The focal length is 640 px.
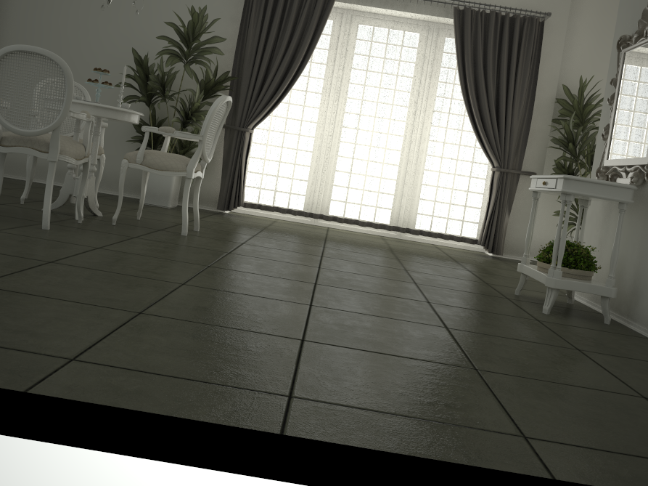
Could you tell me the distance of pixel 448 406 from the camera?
73.1 inches

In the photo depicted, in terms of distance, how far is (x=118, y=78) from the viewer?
23.0 feet

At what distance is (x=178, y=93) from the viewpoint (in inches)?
245

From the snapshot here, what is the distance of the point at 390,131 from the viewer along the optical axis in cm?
692

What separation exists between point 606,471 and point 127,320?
4.87 feet

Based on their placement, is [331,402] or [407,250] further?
[407,250]

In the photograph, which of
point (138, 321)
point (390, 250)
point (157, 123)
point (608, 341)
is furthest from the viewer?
point (157, 123)

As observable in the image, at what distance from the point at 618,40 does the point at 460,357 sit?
2.95 metres

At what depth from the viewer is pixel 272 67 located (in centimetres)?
668

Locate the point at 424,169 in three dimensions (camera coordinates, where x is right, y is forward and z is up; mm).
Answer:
(1090, 6944, 797)

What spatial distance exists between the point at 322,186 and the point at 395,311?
4014 mm

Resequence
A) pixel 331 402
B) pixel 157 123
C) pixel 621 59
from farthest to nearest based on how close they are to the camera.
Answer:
pixel 157 123, pixel 621 59, pixel 331 402

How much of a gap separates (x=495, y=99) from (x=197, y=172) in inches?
141

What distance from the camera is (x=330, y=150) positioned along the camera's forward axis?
6.96m

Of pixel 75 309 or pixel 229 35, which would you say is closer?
pixel 75 309

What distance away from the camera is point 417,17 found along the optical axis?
268 inches

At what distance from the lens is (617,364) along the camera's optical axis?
2747mm

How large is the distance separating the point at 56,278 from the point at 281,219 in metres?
4.80

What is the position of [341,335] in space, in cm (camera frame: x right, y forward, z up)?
(7, 247, -35)

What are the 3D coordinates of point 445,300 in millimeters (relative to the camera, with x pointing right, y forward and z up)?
(684, 3650, -318)

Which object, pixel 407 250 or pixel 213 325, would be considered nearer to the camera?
pixel 213 325

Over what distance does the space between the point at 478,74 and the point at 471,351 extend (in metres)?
4.79

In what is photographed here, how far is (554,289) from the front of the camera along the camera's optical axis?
3734mm
